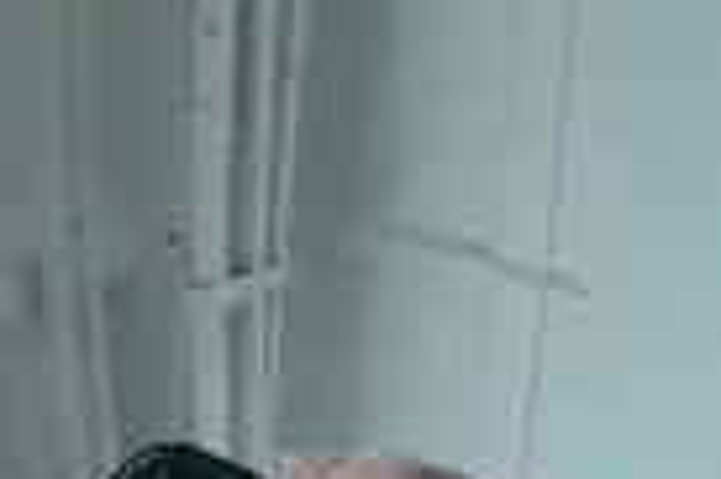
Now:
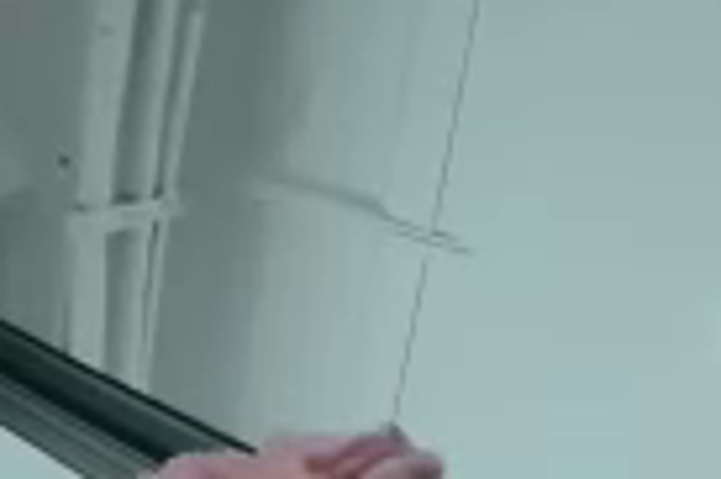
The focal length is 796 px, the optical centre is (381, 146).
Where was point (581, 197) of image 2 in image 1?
[699, 224]
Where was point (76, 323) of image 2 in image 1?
[199, 399]
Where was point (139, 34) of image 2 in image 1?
[238, 105]
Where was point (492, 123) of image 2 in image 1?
[599, 158]
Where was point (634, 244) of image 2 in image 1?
out of view
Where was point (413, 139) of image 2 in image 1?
[520, 182]
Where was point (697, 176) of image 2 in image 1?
out of view
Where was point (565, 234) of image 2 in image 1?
[686, 263]
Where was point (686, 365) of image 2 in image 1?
out of view
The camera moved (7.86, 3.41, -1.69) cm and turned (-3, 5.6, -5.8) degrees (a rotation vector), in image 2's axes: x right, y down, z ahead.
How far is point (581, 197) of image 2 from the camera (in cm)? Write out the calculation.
In image 1: (699, 224)
Lens distortion: too large to triangulate
Depth: about 219.4 cm
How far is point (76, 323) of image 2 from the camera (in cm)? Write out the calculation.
In image 1: (199, 399)
Lens distortion: too large to triangulate
Depth: about 211.5 cm
